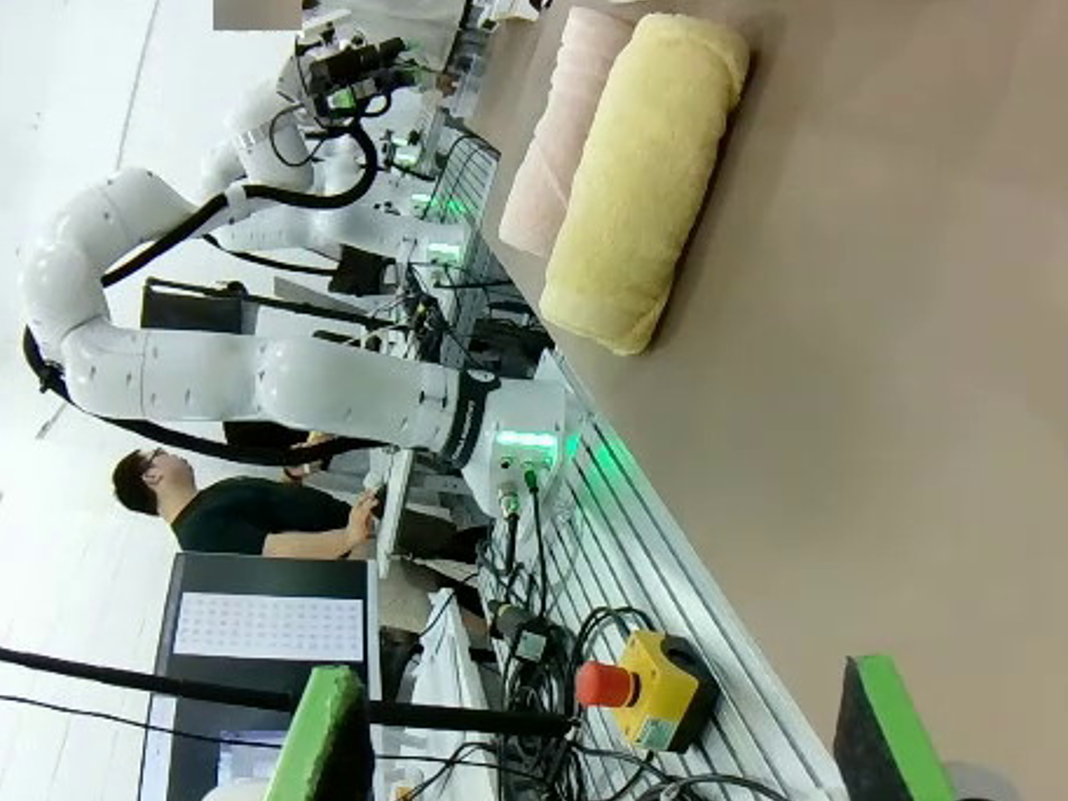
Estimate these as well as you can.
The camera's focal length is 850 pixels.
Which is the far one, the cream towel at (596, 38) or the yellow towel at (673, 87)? Farther: the cream towel
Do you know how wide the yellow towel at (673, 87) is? Approximately 78 millimeters.
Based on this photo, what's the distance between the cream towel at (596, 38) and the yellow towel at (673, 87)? I'd say 209 millimeters.
